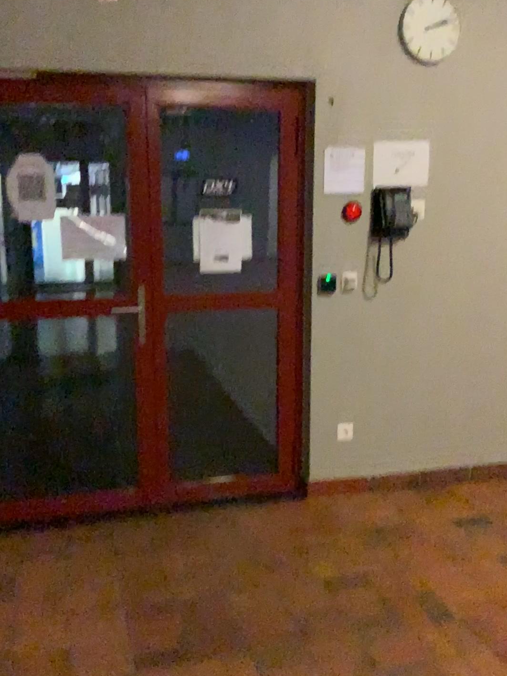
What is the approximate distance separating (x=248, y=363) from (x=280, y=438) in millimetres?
1118

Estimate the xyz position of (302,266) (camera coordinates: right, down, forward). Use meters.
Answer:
(0.24, -0.35, 3.75)

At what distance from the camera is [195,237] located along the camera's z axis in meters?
3.79

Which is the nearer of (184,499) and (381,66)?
(381,66)

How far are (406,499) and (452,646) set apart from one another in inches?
52.3

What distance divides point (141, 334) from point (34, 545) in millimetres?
1107

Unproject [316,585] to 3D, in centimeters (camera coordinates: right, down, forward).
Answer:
(26, 102, 314)

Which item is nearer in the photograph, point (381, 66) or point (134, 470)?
point (381, 66)

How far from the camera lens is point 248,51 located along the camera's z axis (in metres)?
3.54

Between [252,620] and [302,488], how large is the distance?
1.22 metres

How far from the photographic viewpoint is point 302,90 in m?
3.62

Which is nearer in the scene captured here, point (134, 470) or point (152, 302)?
point (152, 302)

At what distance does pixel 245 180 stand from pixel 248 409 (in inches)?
57.8

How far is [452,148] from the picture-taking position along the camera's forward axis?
387 centimetres

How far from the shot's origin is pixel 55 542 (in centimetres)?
357

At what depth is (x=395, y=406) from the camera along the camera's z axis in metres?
4.06

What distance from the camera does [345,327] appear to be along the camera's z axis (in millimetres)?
3896

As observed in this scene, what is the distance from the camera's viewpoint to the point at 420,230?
3.91 meters

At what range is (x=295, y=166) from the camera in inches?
145

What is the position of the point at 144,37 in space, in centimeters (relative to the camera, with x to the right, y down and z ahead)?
(-48, -134, 341)

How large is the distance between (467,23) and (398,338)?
1.60 meters
